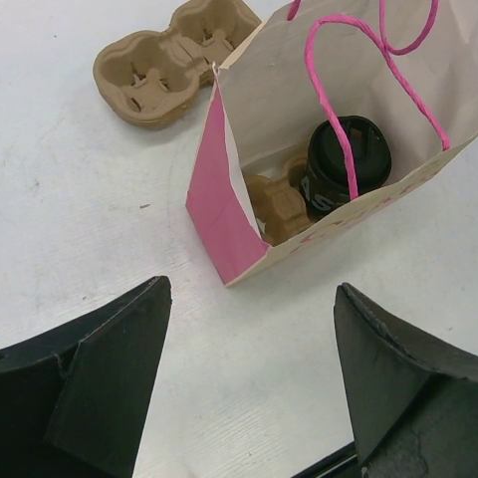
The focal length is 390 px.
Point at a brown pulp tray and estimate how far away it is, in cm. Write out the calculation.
Location: (151, 74)
Endpoints: (107, 102), (258, 18)
Apparent span = √((258 - 107)² + (102 - 18)²) = 173 px
Actual span ≈ 21.2 cm
Depth = focal length · actual span / apparent span = 390 · 21.2 / 173 = 47.8 cm
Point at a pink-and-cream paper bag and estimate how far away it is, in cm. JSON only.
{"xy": [267, 112], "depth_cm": 35.4}
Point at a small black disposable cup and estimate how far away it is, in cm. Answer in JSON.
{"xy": [324, 183], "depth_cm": 39.5}
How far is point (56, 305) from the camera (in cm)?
42.3
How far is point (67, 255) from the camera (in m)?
0.44
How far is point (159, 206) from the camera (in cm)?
46.8
